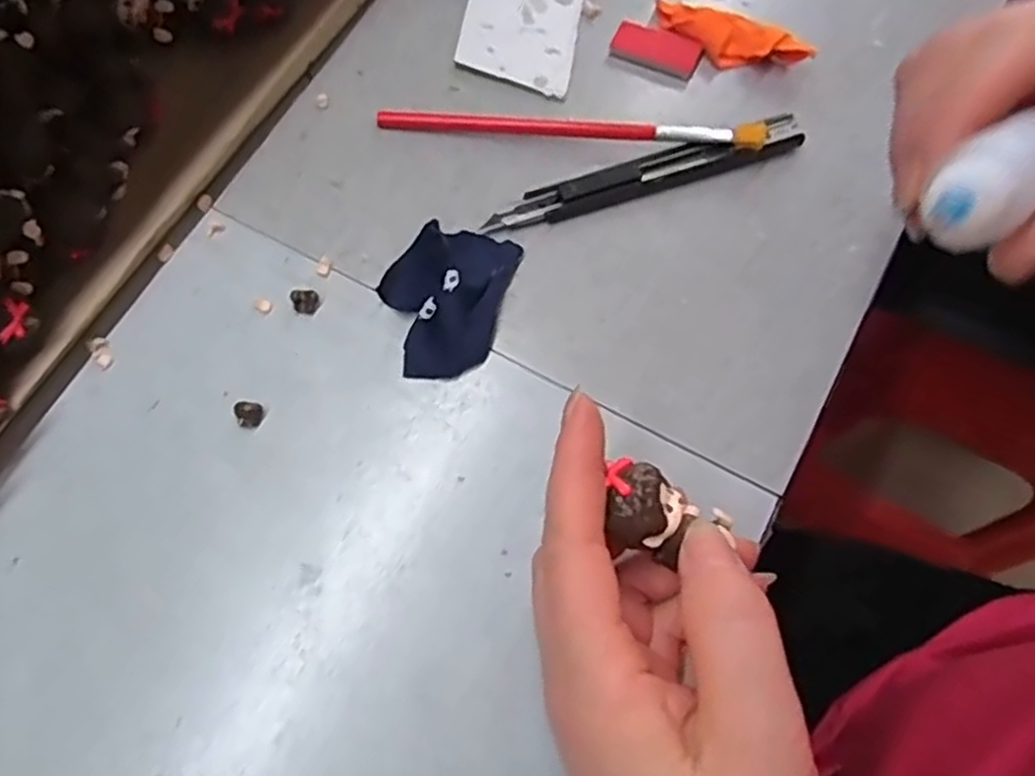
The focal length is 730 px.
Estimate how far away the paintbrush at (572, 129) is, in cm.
32.0
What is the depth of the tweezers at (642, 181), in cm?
31.1
